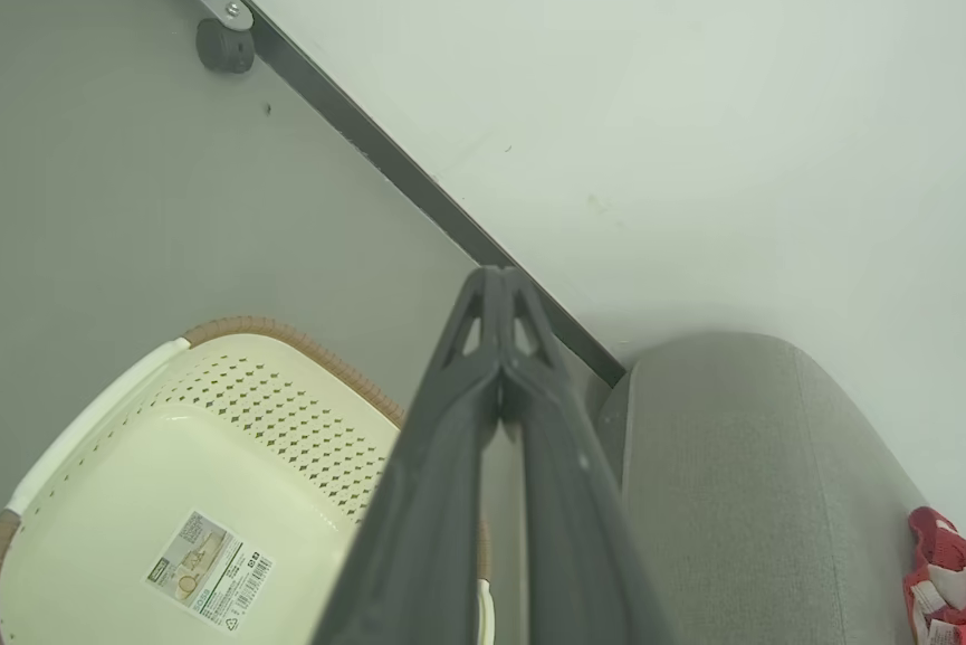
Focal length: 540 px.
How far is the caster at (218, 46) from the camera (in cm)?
59.4
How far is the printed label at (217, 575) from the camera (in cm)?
44.4
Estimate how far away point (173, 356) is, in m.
0.327
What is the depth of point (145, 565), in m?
0.392
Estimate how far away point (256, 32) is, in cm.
65.1
